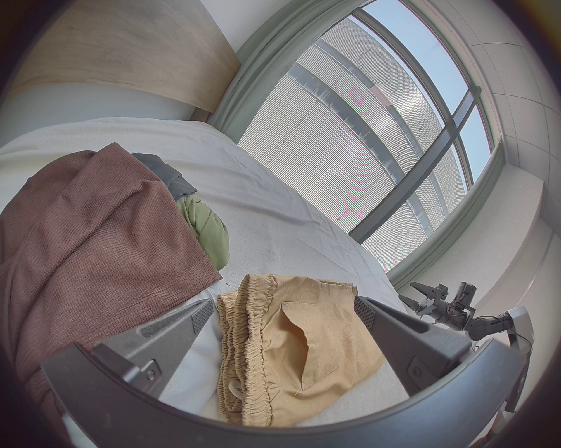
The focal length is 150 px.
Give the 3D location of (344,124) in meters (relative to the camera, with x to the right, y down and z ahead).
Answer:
(0.489, -0.765, 0.972)

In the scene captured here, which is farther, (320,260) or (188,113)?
(188,113)

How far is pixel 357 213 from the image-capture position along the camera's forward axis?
134.0 centimetres

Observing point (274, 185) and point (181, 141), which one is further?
point (274, 185)

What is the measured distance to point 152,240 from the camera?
0.13 meters

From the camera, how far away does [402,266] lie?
1.40 m

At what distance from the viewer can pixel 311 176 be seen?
3.846 feet

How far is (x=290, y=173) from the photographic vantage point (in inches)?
45.90

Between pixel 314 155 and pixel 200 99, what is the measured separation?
2.836 ft

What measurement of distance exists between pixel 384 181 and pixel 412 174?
1.015 ft

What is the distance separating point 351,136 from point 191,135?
1091mm

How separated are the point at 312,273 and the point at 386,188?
1.31 meters

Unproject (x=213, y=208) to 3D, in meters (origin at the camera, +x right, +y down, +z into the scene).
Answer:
(-0.144, -0.034, 0.313)

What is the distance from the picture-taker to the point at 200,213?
0.20 m

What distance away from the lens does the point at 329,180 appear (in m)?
1.19

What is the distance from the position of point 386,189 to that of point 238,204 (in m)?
1.41

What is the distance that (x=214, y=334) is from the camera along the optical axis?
125mm

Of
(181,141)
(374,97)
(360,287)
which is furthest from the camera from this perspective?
(374,97)

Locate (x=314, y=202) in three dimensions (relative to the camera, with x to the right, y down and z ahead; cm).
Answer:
(29.6, -19.1, 128.0)

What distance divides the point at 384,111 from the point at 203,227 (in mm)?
1482

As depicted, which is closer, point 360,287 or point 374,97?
point 360,287

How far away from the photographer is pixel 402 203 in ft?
3.76

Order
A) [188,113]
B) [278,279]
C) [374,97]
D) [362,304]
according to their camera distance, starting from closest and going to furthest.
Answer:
[362,304]
[278,279]
[188,113]
[374,97]
